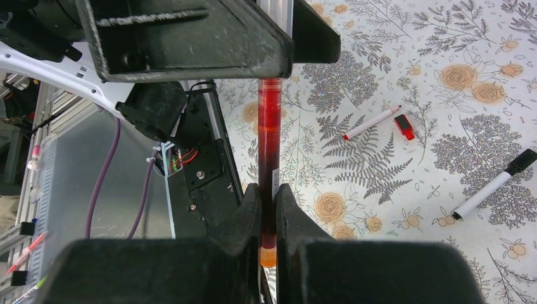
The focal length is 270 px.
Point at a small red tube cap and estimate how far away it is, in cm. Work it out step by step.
Position in the image: (403, 126)
Endpoints: (398, 116), (412, 139)
Size in pixels = √((412 - 398)² + (139 - 116)²) = 27 px
Actual size ≈ 3.4 cm
Depth = focal length · actual size / size in pixels = 270 · 3.4 / 27 = 34.0 cm
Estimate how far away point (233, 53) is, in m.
0.102
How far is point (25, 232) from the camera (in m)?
0.598
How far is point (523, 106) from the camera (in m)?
0.310
